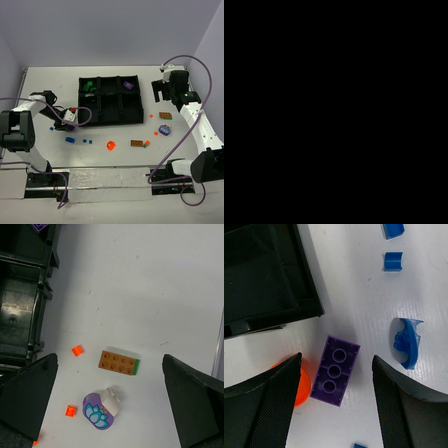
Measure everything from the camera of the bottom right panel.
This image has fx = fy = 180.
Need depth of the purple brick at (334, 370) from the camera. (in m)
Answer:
0.175 m
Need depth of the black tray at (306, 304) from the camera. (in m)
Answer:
0.149 m
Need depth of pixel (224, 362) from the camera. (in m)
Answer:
0.207 m
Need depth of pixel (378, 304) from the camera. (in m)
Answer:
0.183 m
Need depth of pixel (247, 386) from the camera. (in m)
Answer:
0.085 m
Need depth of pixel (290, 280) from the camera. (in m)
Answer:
0.146 m
